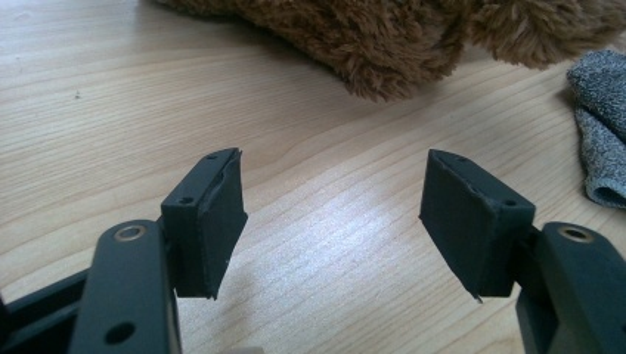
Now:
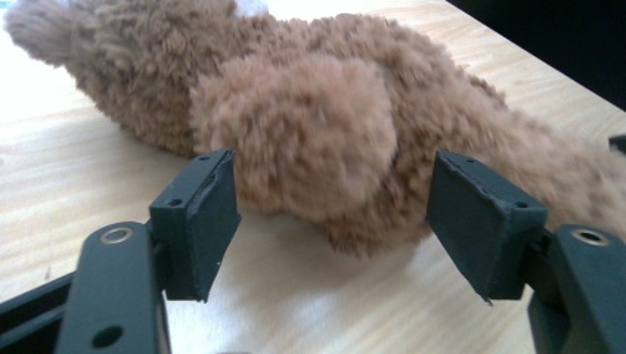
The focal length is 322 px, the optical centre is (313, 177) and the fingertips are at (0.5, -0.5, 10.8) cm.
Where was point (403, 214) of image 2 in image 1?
[421, 26]
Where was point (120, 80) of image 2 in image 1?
out of view
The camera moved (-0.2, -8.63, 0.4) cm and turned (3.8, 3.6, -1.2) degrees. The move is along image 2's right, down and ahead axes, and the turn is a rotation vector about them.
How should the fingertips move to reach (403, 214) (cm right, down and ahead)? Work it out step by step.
Match in image 1: (421, 26)
Lens distortion: small
Corrected for the turn = (421, 26) rotated by (-3.8, -3.6, 1.2) degrees = (399, 56)
Parallax in y = 56 - 214 = -158 px
Pixels from centre = 56 - 177 = -121 px
Depth = (focal length * move down - pixels from centre * move ahead) / parallax = (322 * (-8.63) - (-121) * 0.4) / (-158) = (-2778.86 - (-48.4)) / (-158) = -2730.46 / (-158) = 17.3 cm
Right of the camera = (x - centre x) * depth / focal length = (403 - 313) * 17.3 / 322 = 4.8 cm
Down from the camera = (y - centre y) * depth / focal length = (214 - 177) * 17.3 / 322 = 2.0 cm
From the fingertips = (right, down, depth) - fingertips = (4.8, 2.0, 17.3) - (0.5, -0.5, 10.8) = (4.3, 2.5, 6.5) cm
Between the fingers? no
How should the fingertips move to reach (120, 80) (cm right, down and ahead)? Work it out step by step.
Match in image 1: out of view, so can't triangulate
Depth ≈ 18.8 cm
Right of the camera = (x - centre x) * depth / focal length = (120 - 313) * 18.8 / 322 = -11.3 cm
Down from the camera = (y - centre y) * depth / focal length = (80 - 177) * 18.8 / 322 = -5.7 cm
From the fingertips = (right, down, depth) - fingertips = (-11.3, -5.7, 18.8) - (0.5, -0.5, 10.8) = (-11.8, -5.2, 8.0) cm
Between the fingers? no
